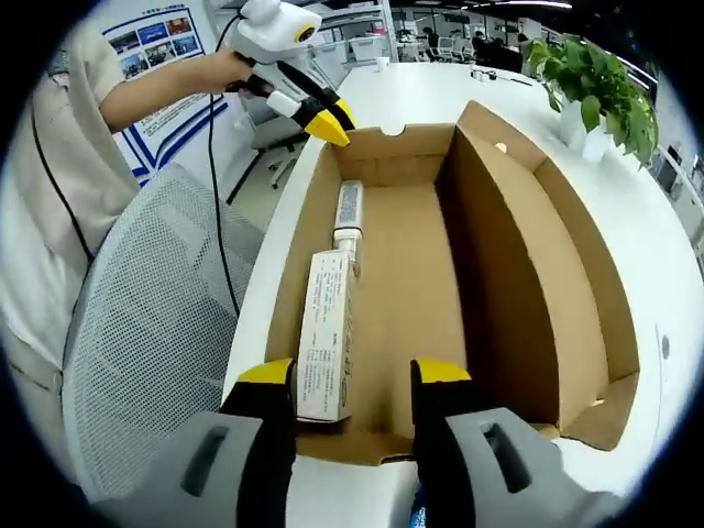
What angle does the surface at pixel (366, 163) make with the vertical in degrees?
about 4 deg

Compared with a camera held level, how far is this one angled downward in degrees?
about 54 deg

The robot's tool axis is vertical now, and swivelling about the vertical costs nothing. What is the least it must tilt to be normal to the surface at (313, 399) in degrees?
about 1 deg

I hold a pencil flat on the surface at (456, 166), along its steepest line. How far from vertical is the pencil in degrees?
about 8 deg

